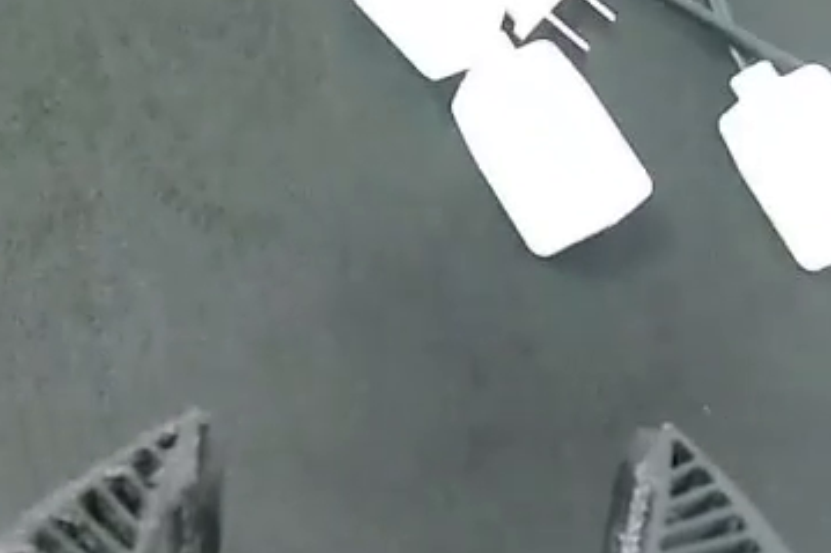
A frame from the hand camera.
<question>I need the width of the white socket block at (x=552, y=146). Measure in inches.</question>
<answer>1.4 in</answer>
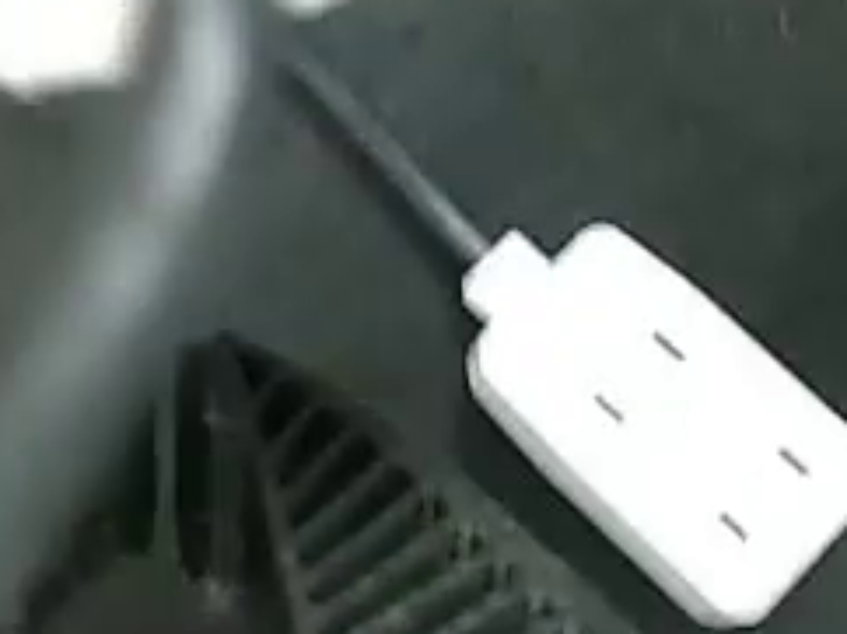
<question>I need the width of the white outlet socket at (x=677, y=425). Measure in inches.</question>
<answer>1.3 in</answer>
